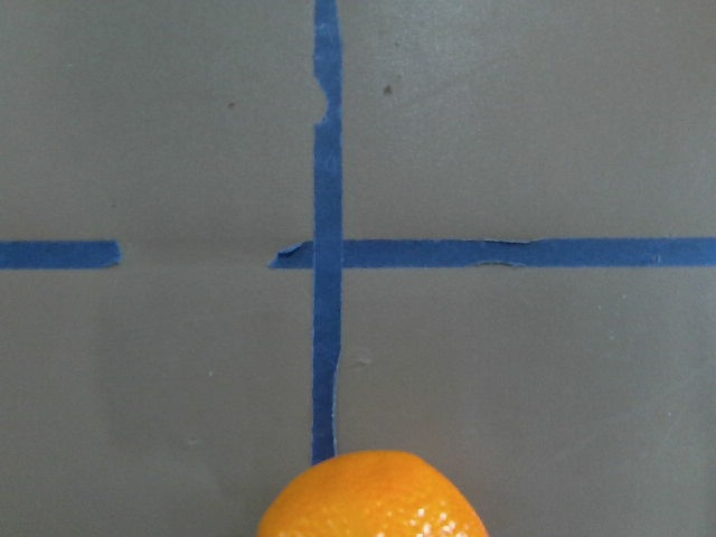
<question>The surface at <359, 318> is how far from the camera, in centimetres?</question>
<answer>17.9</answer>
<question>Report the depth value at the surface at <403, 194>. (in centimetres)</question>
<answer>18.1</answer>
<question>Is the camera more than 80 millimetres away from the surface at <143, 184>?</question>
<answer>yes</answer>
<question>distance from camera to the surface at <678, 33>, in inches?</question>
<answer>7.2</answer>
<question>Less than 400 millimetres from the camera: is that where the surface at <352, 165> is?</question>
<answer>yes</answer>
